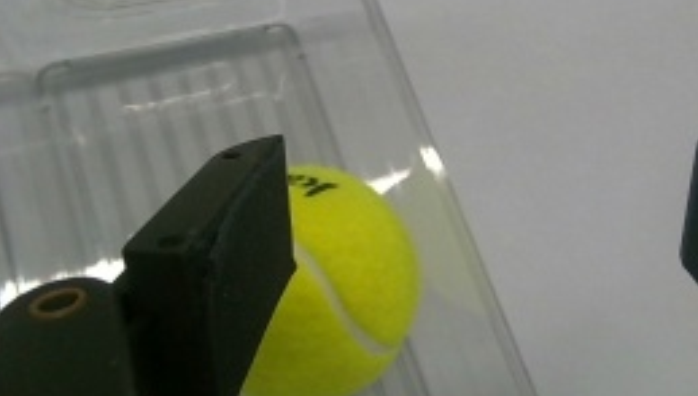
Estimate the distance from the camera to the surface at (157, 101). The surface at (157, 101) sits about 22.3 cm away.
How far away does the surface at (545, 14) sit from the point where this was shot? I'd estimate 26.5 cm.
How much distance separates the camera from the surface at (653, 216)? 24.6 cm or so.
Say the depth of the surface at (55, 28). The camera is 21.9 cm from the surface at (55, 28).
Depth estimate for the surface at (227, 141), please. The camera is 22.5 cm from the surface at (227, 141).
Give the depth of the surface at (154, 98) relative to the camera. Somewhere near 22.3 cm.
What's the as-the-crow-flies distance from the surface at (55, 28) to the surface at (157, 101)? Straight line: 4.2 cm.
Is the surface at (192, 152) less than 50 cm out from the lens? yes
